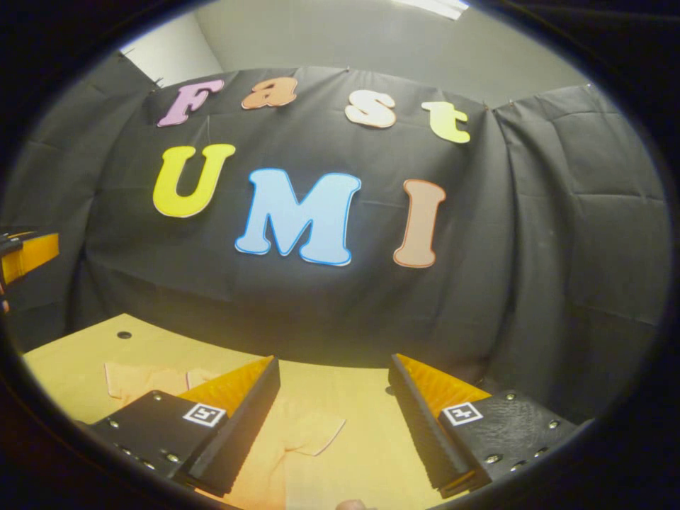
closer to viewer pixel (417, 185) vs pixel (159, 357): pixel (159, 357)
depth to pixel (482, 191): 25.9 inches
estimated depth of pixel (299, 201): 25.9 inches
d(pixel (292, 236), pixel (159, 357)): 22.4 inches
estimated 3D distance, pixel (492, 131) to pixel (369, 257): 32.3 inches
pixel (292, 236) depth value: 25.7 inches
